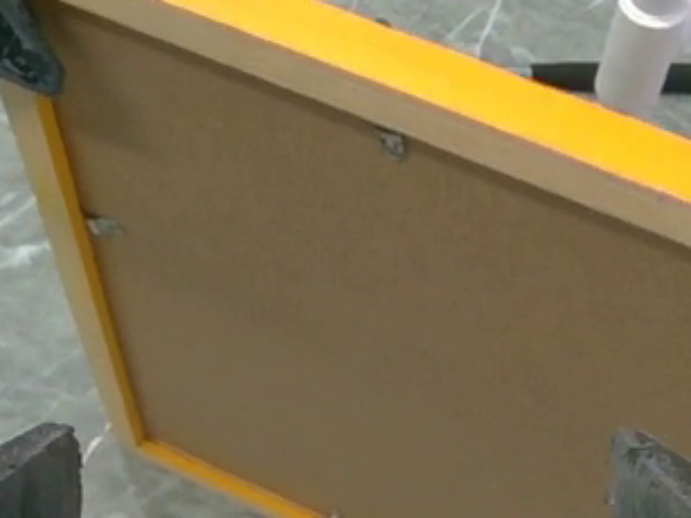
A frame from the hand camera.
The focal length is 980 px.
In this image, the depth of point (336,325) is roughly 35.9 cm.
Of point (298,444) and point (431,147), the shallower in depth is point (431,147).
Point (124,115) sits 31.0 cm from the camera.
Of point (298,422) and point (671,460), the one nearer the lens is point (671,460).
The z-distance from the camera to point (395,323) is 34.0 cm.
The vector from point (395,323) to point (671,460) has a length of 21.8 cm.
